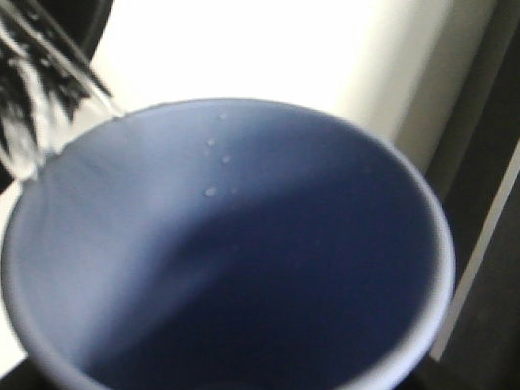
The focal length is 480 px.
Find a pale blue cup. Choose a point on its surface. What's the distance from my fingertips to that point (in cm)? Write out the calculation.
Where the fingertips would meet: at (232, 357), depth ≈ 11.7 cm
Pale blue cup: at (226, 286), depth ≈ 16.2 cm
Forward = object depth − fingertip depth = 16.2 − 11.7 = 4.5 cm
Right of the fingertips ≈ -0.2 cm
Down from the fingertips ≈ -1.2 cm
Straight-line distance = √(forward² + right² + down²) = √(4.5² + (-0.2)² + (-1.2)²) = 4.7 cm
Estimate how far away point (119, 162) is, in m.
0.138
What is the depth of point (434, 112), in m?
0.330
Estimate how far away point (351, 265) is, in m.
0.128
